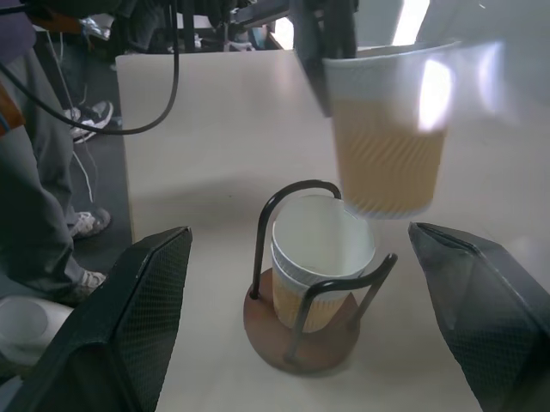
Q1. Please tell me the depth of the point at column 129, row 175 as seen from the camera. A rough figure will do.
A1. about 40 centimeters

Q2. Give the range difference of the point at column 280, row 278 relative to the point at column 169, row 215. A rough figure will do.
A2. about -13 centimeters

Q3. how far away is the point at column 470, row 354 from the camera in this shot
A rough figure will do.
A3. about 7 centimeters

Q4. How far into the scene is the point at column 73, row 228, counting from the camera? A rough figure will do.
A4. about 116 centimeters

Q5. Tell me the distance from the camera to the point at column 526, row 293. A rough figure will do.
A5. about 6 centimeters

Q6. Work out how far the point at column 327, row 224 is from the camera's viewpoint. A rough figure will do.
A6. about 26 centimeters

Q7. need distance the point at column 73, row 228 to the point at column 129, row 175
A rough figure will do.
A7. about 92 centimeters

